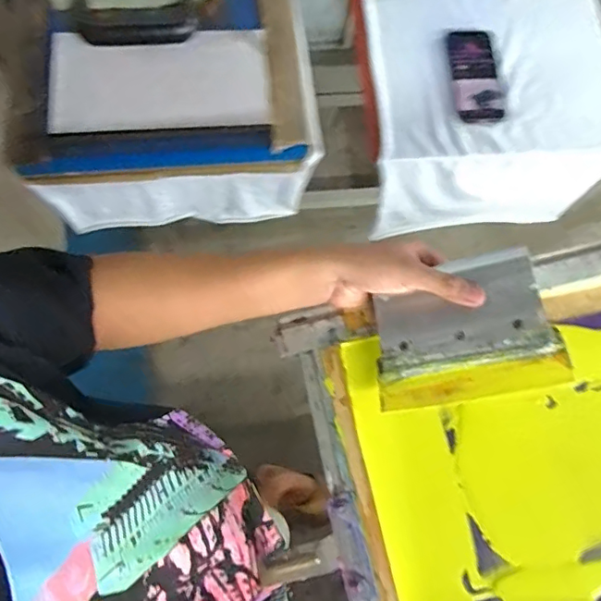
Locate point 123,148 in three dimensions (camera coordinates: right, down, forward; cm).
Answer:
(-24.9, -21.4, 74.8)

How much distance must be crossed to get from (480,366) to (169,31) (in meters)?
0.504

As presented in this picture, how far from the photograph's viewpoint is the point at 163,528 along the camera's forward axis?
35.9 centimetres

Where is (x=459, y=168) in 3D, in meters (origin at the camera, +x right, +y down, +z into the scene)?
(0.247, -0.205, 0.827)

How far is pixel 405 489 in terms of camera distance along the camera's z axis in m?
0.488

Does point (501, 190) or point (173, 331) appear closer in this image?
point (173, 331)

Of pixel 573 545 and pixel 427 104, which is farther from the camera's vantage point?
pixel 427 104

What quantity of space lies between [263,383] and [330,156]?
0.798 metres

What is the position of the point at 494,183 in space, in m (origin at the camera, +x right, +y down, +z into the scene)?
(0.323, -0.195, 0.887)

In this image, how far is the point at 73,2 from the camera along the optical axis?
625 millimetres

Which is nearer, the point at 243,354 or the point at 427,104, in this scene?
the point at 427,104

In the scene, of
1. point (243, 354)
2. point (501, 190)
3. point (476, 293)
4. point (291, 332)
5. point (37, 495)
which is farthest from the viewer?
point (243, 354)

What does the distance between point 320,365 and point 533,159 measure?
56.5 centimetres

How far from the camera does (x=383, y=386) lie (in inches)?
18.79

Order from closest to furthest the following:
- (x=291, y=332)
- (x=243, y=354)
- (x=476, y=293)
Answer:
(x=476, y=293)
(x=291, y=332)
(x=243, y=354)

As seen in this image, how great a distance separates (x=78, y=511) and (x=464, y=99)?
2.593 ft

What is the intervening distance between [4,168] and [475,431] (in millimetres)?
1217

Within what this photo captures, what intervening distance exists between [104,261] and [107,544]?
255 mm

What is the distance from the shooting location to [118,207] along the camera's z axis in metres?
0.871

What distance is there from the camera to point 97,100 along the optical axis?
2.458 ft

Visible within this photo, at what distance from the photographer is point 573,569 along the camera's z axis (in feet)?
1.512

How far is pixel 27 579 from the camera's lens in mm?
234

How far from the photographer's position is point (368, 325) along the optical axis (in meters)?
0.503
